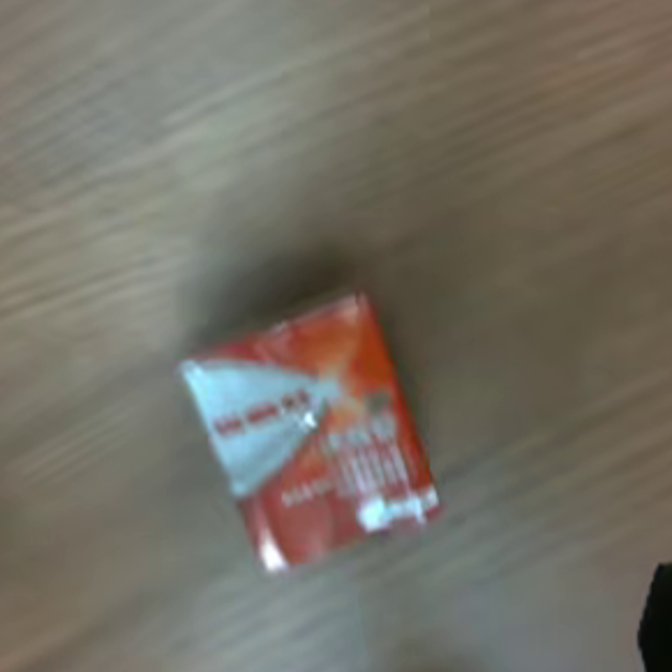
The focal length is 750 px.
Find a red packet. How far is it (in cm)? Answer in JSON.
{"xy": [294, 389], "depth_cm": 26.8}
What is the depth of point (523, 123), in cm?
28.2
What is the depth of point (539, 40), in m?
0.277
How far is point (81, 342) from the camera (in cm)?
29.7
